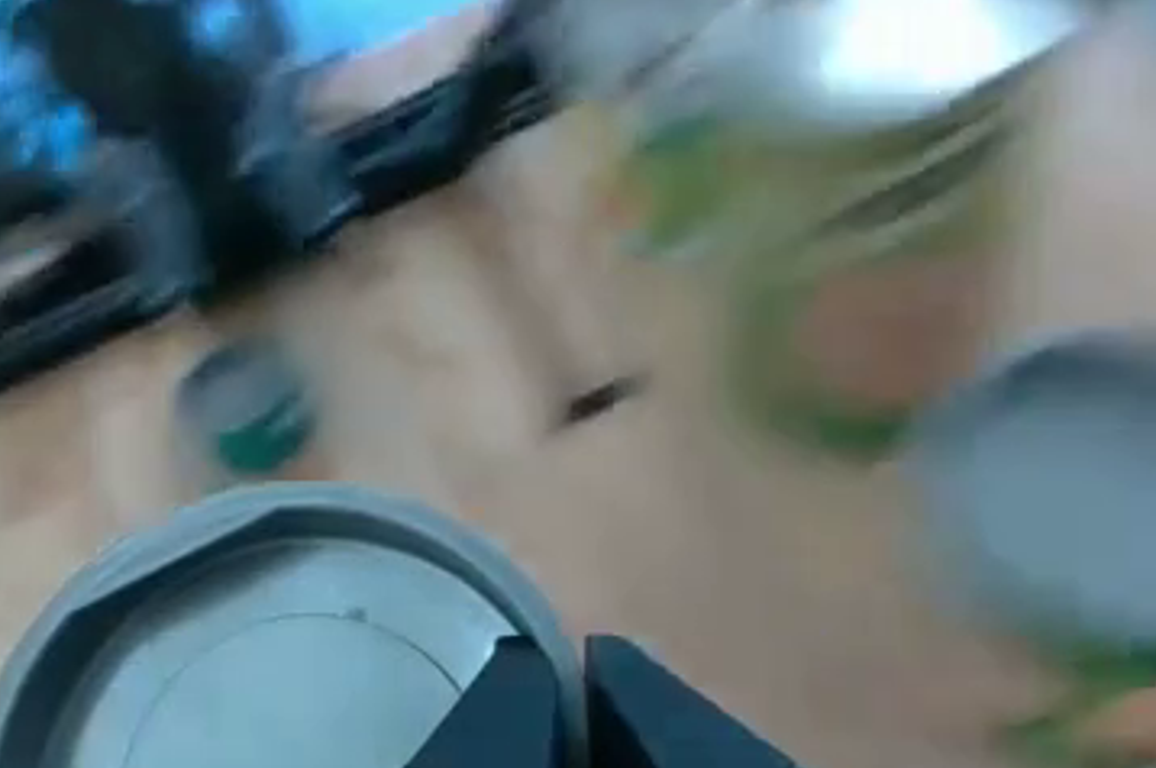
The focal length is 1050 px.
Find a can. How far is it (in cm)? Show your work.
Pixel: (863, 72)
Edges: (719, 142), (1010, 230)
Size in pixels = sqrt((1010 - 719)**2 + (230 - 142)**2) = 304 px
Physical size ~ 6.1 cm
Distance = focal length * physical size / size in pixels = 1050 * 6.1 / 304 = 21.1 cm
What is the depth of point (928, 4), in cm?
20.3
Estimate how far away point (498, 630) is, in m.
0.12
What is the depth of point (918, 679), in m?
0.38
